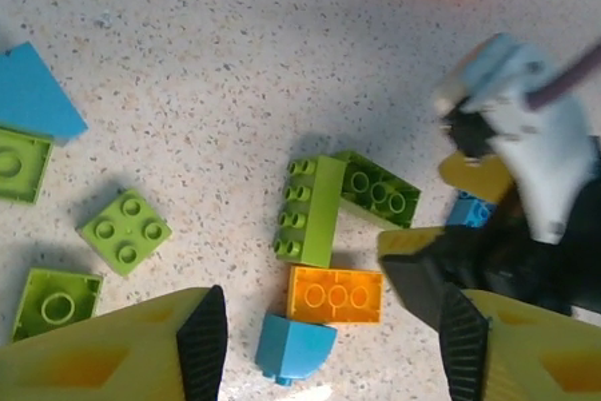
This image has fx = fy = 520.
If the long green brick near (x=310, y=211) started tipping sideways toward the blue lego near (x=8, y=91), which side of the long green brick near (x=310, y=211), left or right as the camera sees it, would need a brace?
left

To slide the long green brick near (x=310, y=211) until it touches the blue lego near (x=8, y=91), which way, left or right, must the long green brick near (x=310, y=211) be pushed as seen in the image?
left

